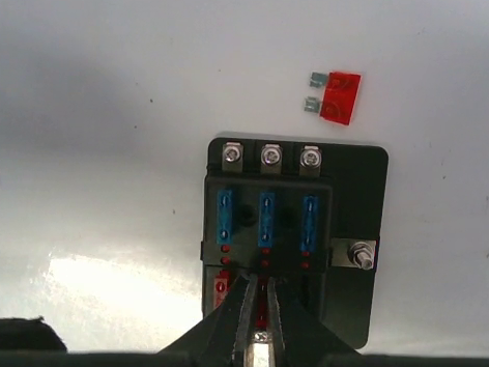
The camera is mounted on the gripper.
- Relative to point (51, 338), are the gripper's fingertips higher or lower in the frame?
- Higher.
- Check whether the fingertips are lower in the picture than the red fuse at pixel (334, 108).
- Yes.
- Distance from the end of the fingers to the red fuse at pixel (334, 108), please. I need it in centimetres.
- 7.3 cm.
